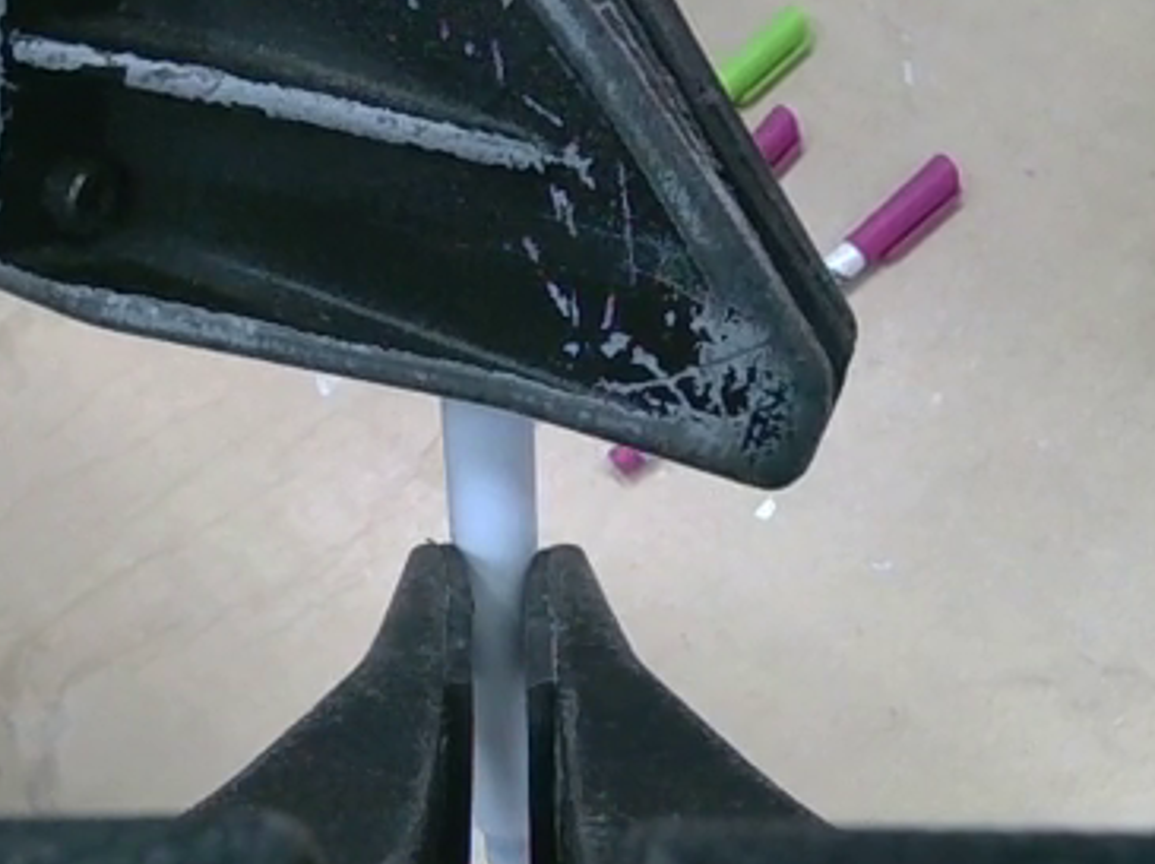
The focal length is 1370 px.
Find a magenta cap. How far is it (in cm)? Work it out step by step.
Pixel: (916, 204)
Opposite edges: (862, 252), (954, 169)
Span in the image = sqrt((954 - 862)^2 + (252 - 169)^2) = 124 px
Real span ≈ 3.8 cm
Distance from the camera = focal length * real span / span in the image = 1370 * 3.8 / 124 = 42.0 cm
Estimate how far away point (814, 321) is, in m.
0.13
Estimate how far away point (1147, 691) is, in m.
0.37
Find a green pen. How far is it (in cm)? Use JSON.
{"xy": [767, 55], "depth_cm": 45.5}
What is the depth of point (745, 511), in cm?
41.1
